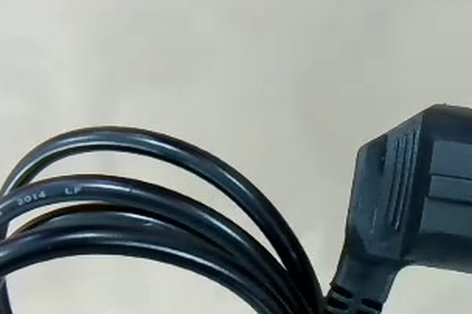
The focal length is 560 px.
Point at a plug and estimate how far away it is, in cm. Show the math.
Position in the image: (435, 193)
Endpoints: (366, 143), (445, 268)
Span in the image = √((445 − 366)² + (268 − 143)²) = 148 px
Real span ≈ 3.0 cm
Distance from the camera = focal length × real span / span in the image = 560 × 3.0 / 148 = 11.4 cm
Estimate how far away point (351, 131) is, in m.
0.255
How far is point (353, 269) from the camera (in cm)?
11.7
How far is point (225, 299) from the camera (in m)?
0.276
